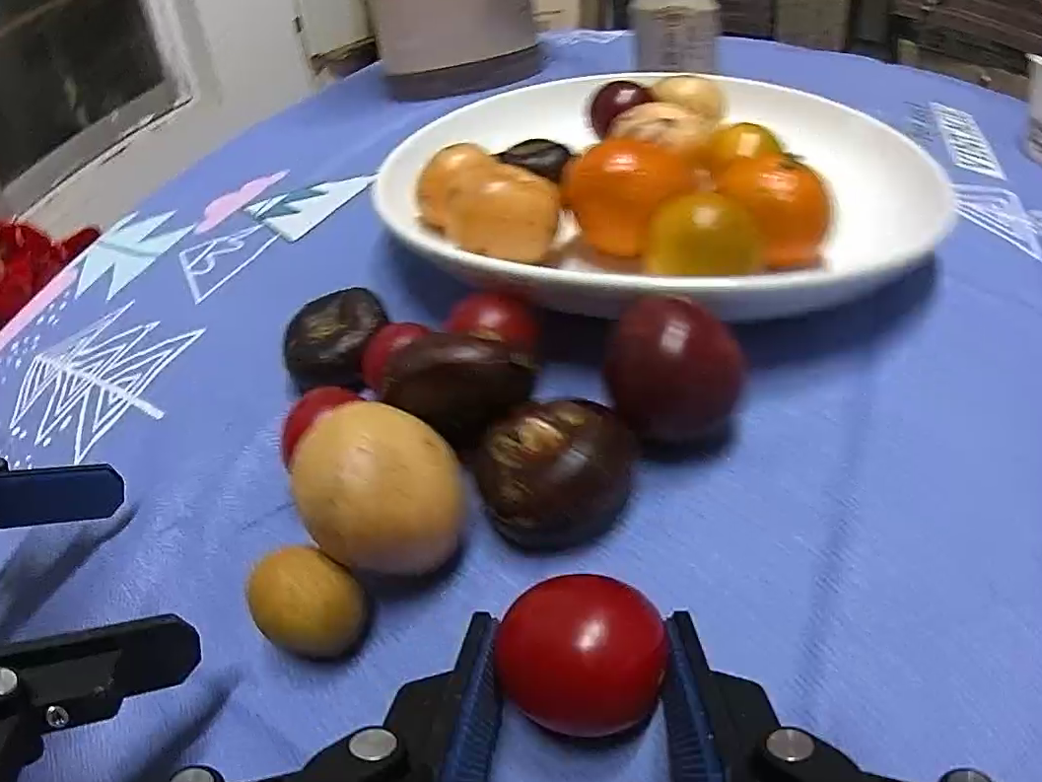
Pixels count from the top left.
**Question:** Suppose someone exchanges the positions of the dark chestnut-like fruit at x=556, y=471 and the large tan fruit at x=377, y=489; where would the dark chestnut-like fruit at x=556, y=471 sit relative to the large tan fruit at x=377, y=489 in the photo, right or left?
**Answer:** Left

**Question:** If a tool sweeps the dark chestnut-like fruit at x=556, y=471 leftward in the camera image, does the dark chestnut-like fruit at x=556, y=471 get closer to the small tan fruit at x=308, y=603?
**Answer:** Yes

**Question:** Which side edge of the image is the small tan fruit at x=308, y=603 not nearer to than the red cherry tomato at x=581, y=654, left or right?
**Answer:** Right

**Question:** Measured horizontally, which is nearer the left border of the photo: the large tan fruit at x=377, y=489 or the red cherry tomato at x=581, y=654?
**Answer:** The large tan fruit

